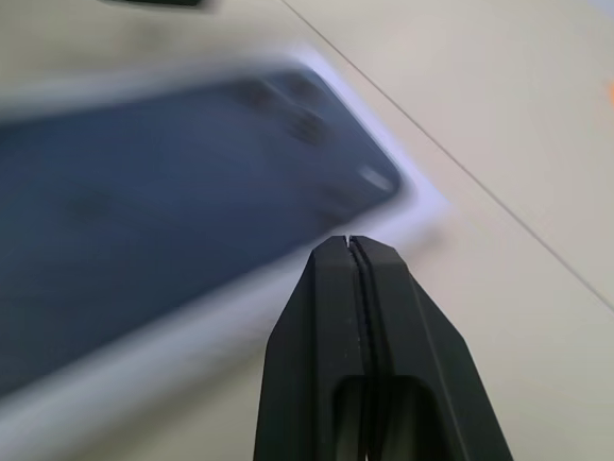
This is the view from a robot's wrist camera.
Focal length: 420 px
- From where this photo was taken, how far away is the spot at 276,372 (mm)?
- 63 mm
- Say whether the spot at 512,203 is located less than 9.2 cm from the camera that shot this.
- no
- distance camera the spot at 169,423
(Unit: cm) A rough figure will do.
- 10 cm
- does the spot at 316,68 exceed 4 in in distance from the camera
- yes
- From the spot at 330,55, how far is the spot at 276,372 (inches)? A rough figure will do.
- 8 in
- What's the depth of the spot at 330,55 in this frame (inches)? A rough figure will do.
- 9 in
